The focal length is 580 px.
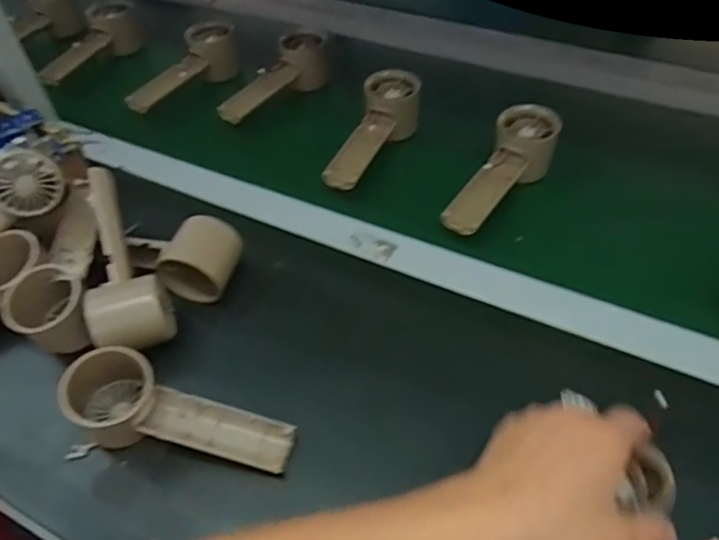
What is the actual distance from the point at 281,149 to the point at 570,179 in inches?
13.85

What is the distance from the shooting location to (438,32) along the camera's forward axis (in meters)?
0.80

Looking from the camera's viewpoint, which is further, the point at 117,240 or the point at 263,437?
the point at 117,240

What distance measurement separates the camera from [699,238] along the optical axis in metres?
0.51

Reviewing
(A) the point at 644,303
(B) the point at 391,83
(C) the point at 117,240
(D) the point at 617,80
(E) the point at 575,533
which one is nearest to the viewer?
(E) the point at 575,533

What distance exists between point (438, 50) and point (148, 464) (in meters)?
0.65

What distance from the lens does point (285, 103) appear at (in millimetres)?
714

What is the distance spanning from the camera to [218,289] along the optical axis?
485mm

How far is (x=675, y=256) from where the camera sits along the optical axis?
1.720ft

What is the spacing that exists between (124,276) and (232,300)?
0.300 feet

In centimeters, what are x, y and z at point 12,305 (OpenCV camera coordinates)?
(-27.3, 2.8, 45.4)

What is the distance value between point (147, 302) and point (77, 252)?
0.386ft

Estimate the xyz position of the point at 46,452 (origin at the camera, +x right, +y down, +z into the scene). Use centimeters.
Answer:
(-23.0, 13.4, 42.4)

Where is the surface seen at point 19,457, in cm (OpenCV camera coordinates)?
(-24.9, 13.7, 42.2)

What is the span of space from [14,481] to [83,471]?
47 millimetres

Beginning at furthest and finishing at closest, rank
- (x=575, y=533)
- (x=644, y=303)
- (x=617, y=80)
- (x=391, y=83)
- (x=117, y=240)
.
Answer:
(x=617, y=80) → (x=391, y=83) → (x=644, y=303) → (x=117, y=240) → (x=575, y=533)

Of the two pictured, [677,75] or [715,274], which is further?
[677,75]

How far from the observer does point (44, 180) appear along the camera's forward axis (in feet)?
1.59

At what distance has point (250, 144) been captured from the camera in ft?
2.35

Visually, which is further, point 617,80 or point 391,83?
point 617,80

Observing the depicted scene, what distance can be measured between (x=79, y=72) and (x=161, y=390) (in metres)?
0.51

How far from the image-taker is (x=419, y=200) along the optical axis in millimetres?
633

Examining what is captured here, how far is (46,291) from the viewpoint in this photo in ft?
1.55
